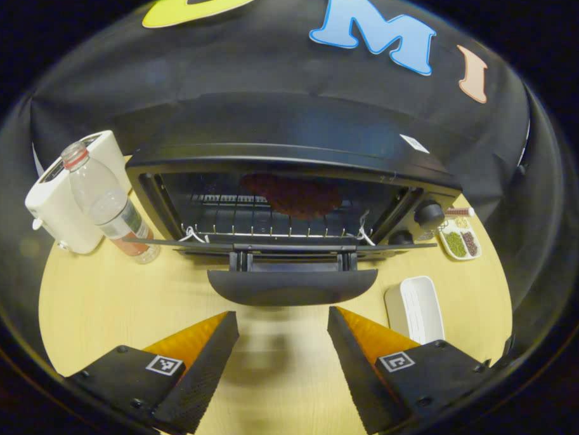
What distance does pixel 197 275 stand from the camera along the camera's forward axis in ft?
0.814

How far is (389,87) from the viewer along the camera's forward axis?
380mm

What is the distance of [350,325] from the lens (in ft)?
0.371

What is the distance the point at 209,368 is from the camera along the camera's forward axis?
0.225 feet

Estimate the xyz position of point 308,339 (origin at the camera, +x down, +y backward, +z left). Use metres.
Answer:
(0.174, -0.213, -0.027)

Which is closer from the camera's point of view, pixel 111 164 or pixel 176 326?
pixel 176 326

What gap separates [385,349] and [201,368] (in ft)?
0.306

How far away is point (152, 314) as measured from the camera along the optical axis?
0.200 meters

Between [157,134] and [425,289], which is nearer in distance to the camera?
[157,134]

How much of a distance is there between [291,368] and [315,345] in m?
0.046

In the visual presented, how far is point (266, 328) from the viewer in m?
0.217

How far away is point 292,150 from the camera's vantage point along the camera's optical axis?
14.8cm

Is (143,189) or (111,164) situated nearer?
(143,189)

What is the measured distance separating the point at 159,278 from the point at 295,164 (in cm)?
25.5

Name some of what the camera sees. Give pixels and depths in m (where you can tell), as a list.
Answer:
- white appliance (59, 211)
- white tray (417, 306): 0.249 m
- door handle (292, 286)
- oven knobs (429, 215)
- black electric oven (290, 159): 0.140 m
- water bottle (109, 204)

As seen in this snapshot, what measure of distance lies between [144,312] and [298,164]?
11.29 inches

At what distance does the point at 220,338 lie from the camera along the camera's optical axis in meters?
0.097

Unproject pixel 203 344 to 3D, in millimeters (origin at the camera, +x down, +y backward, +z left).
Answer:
(81, -86, 48)
